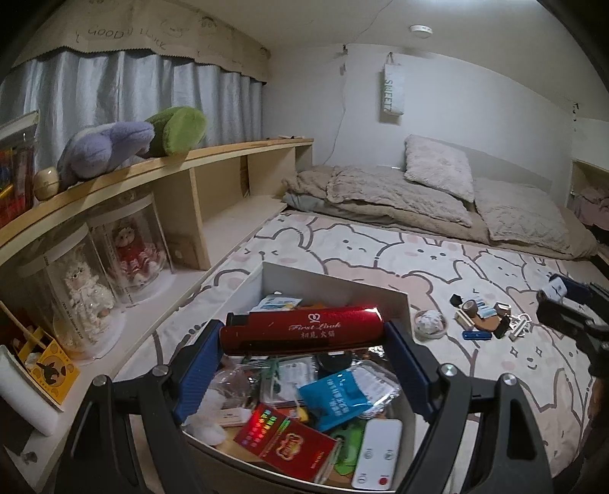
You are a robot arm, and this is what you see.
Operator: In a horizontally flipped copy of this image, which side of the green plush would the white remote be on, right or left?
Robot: left
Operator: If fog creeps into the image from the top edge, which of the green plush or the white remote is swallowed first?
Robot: the green plush
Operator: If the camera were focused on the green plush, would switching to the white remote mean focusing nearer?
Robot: yes
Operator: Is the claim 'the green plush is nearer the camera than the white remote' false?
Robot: yes
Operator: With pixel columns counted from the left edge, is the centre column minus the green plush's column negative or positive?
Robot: positive
